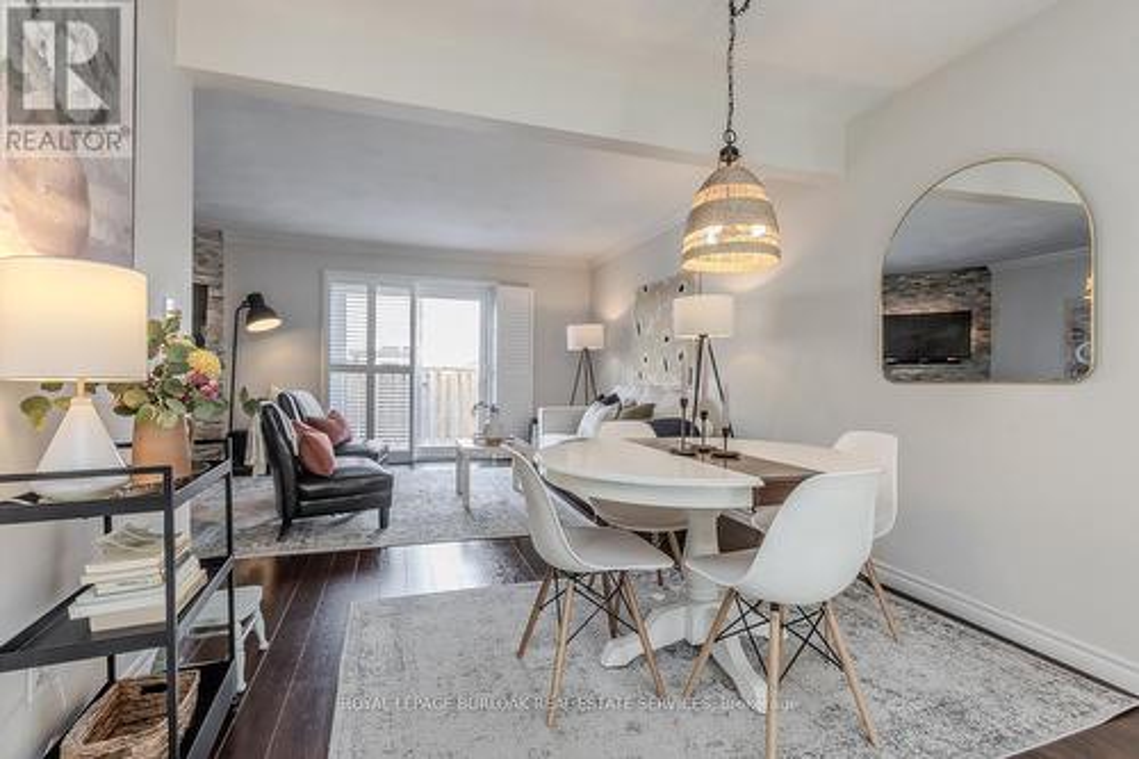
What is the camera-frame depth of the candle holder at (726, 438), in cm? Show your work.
Opposite edges: (727, 425), (726, 459)
Real span parallel to the image plane ~ 14.0 cm
Apparent span = sqrt((727 - 726)**2 + (459 - 425)**2) = 34 px
Focal length ~ 550 px
Depth = focal length * real span / apparent span = 550 * 14.0 / 34 = 226.5 cm
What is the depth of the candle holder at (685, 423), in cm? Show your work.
Opposite edges: (686, 397), (686, 456)
Real span parallel to the image plane ~ 25.5 cm
Apparent span = 456 - 397 = 59 px
Depth = focal length * real span / apparent span = 550 * 25.5 / 59 = 237.7 cm
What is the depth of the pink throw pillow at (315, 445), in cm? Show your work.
Opposite edges: (312, 425), (320, 476)
Real span parallel to the image plane ~ 33.2 cm
Apparent span = sqrt((320 - 312)**2 + (476 - 425)**2) = 52 px
Depth = focal length * real span / apparent span = 550 * 33.2 / 52 = 351.2 cm
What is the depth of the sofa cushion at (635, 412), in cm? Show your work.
Opposite edges: (619, 413), (654, 413)
Real span parallel to the image plane ~ 29.6 cm
Apparent span = 654 - 619 = 35 px
Depth = focal length * real span / apparent span = 550 * 29.6 / 35 = 465.1 cm
